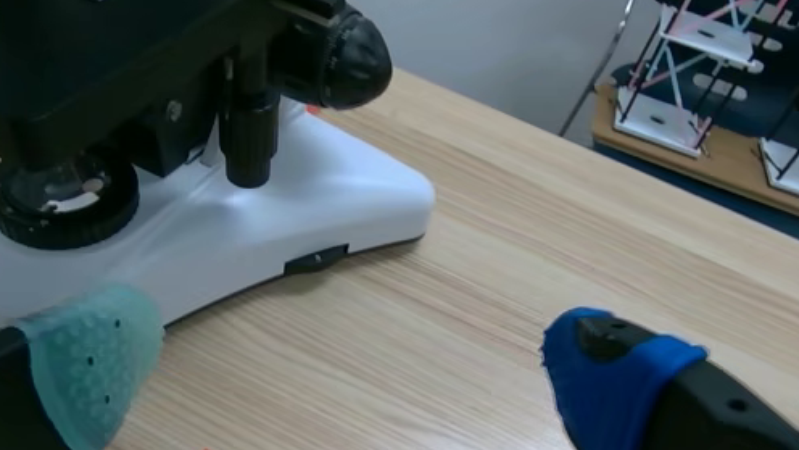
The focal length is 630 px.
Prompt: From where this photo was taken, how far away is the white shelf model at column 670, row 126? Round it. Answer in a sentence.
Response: Along the camera's viewing axis, the white shelf model at column 670, row 126 is 112 centimetres out.

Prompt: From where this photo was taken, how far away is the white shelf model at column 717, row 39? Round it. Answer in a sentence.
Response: The picture puts the white shelf model at column 717, row 39 at a depth of 102 centimetres.

